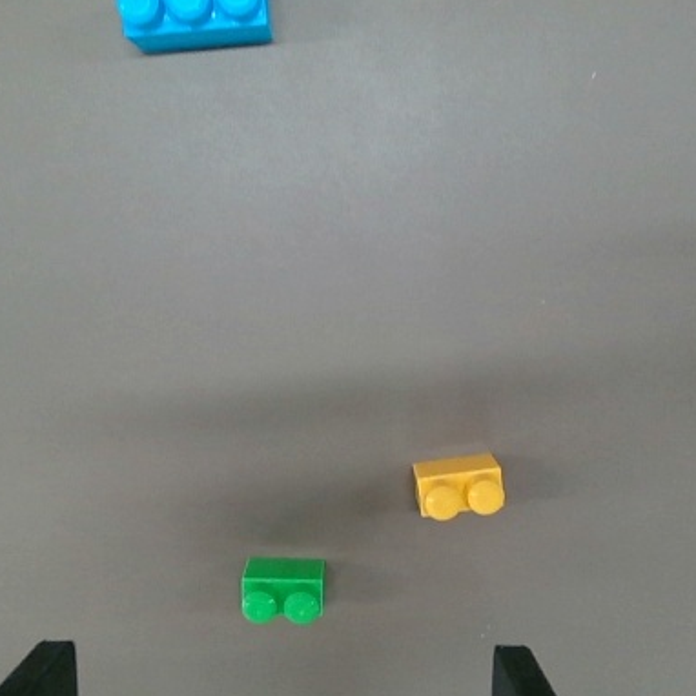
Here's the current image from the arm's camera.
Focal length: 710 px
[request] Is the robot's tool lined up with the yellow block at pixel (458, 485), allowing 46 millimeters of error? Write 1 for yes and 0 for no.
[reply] 0
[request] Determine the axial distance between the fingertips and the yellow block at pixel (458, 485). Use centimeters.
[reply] 35.4 centimeters
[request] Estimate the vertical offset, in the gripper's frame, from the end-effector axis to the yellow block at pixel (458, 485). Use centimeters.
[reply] down by 3.6 centimeters
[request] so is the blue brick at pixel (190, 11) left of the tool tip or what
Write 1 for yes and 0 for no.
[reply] 1
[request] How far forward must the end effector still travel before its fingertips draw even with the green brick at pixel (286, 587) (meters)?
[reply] 0.368 meters
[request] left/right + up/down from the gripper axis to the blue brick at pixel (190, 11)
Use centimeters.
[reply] left by 7.9 centimeters / up by 27.8 centimeters
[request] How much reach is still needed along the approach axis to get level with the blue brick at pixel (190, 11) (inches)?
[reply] 11.9 inches
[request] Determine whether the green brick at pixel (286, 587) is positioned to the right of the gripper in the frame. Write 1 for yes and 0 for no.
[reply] 0
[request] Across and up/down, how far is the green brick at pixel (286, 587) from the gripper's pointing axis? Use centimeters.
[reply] left by 2.5 centimeters / down by 11.9 centimeters
